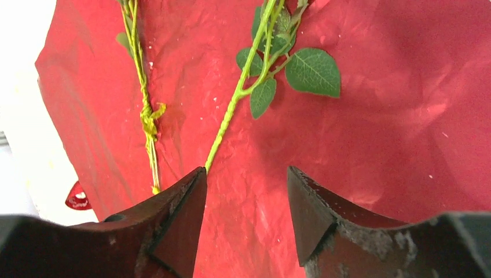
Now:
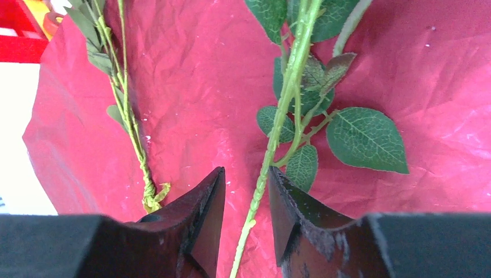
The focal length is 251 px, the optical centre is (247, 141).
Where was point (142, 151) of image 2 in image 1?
[144, 76]
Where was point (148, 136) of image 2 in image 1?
[151, 63]
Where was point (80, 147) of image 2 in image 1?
[88, 73]
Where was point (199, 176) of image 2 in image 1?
[191, 96]
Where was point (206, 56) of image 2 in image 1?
out of view
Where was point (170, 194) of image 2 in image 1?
[164, 115]
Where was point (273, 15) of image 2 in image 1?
out of view
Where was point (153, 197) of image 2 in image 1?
[149, 116]
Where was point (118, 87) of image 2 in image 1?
[128, 15]
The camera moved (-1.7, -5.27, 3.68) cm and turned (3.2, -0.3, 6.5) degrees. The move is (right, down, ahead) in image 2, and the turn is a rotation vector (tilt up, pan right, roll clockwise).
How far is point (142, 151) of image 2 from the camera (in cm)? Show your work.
Match in image 1: (144, 76)
Lens distortion: small
Without the rotation = (144, 76) rotated by (-3.2, 0.3, -6.5) degrees = (141, 103)
Disparity in y = 103 - 151 = -48 px
Pixels from centre = 103 - 141 = -38 px
Depth = (focal length · move down - pixels from centre · move ahead) / disparity = (251 · (-5.27) - (-38) · 3.68) / (-48) = (-1322.77 - (-139.84)) / (-48) = -1182.93 / (-48) = 24.6 cm
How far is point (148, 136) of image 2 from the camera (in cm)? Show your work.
Match in image 1: (151, 63)
Lens distortion: small
Without the rotation = (151, 63) rotated by (-3.2, 0.3, -6.5) degrees = (147, 89)
Disparity in y = 89 - 136 = -47 px
Pixels from centre = 89 - 141 = -52 px
Depth = (focal length · move down - pixels from centre · move ahead) / disparity = (251 · (-5.27) - (-52) · 3.68) / (-47) = (-1322.77 - (-191.36)) / (-47) = -1131.41 / (-47) = 24.1 cm
